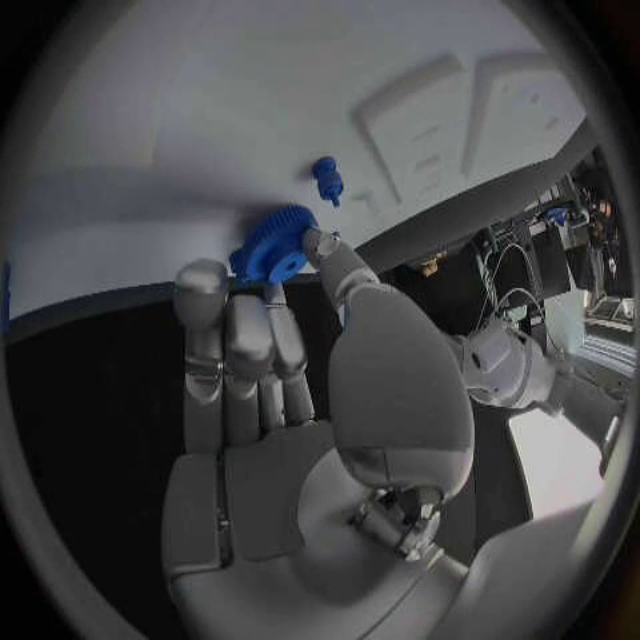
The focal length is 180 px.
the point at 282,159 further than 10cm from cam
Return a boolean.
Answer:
false
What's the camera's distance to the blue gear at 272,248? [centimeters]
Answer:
11.9cm
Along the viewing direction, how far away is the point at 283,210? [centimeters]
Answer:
10.8cm
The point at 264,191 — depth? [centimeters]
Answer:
8.9cm
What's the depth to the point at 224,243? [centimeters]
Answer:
11.8cm
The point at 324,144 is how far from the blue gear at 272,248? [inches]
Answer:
2.6in
